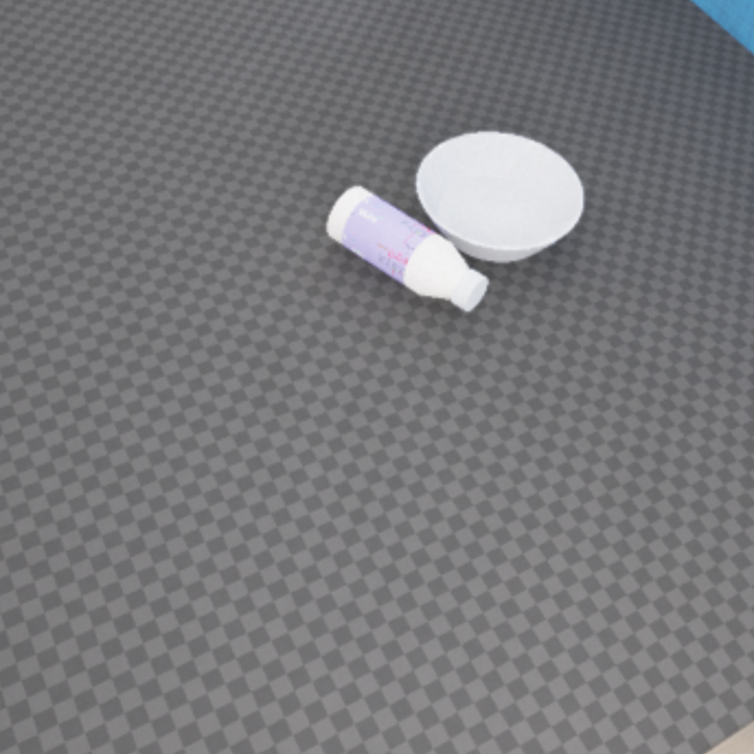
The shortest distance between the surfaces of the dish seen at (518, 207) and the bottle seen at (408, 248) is 0.8 cm.
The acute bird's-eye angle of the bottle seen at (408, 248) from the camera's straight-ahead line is 54°.
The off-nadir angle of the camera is 36°.
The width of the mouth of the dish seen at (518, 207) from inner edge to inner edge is 13.5 cm.
